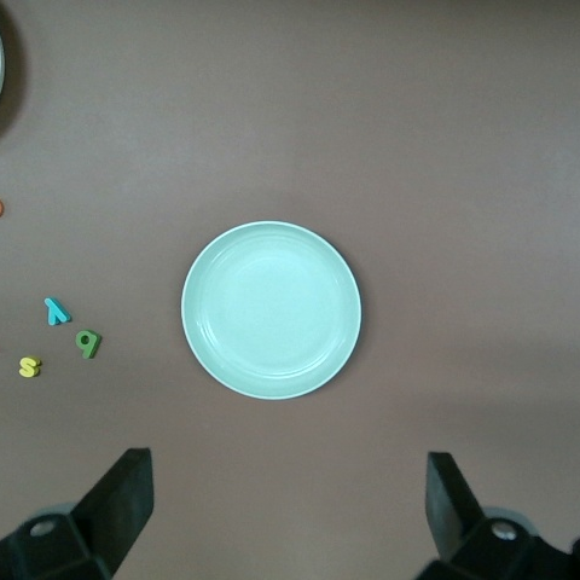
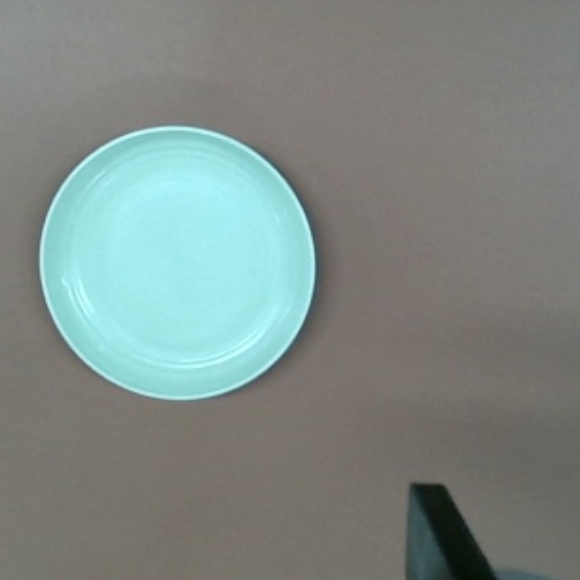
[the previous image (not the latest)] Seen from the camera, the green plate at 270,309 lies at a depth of 534 millimeters.
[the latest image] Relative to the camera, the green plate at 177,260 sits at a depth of 546 millimeters.
